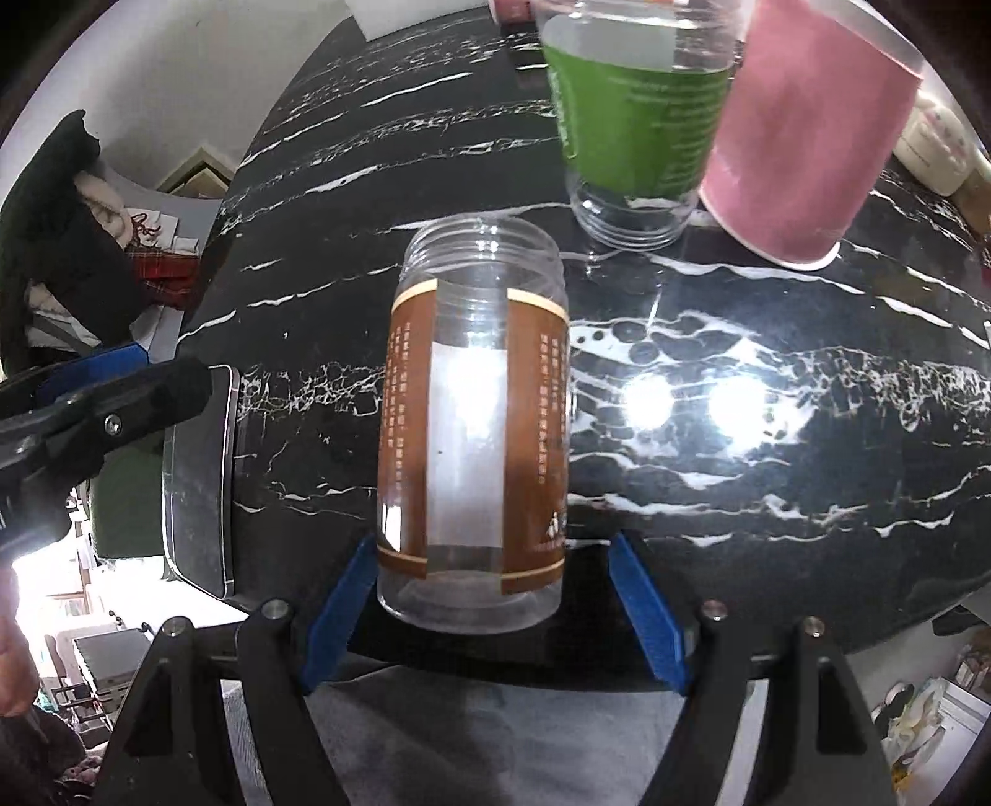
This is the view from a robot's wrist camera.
**Question:** I want to know how far the green label at pixel (635, 129) is from the brown label at pixel (534, 504).
**Answer:** About 11.3 cm, straight-line.

**Question:** Along its longest axis, how long is the brown label at pixel (534, 504)?
**Answer:** It comes to about 8.1 cm.

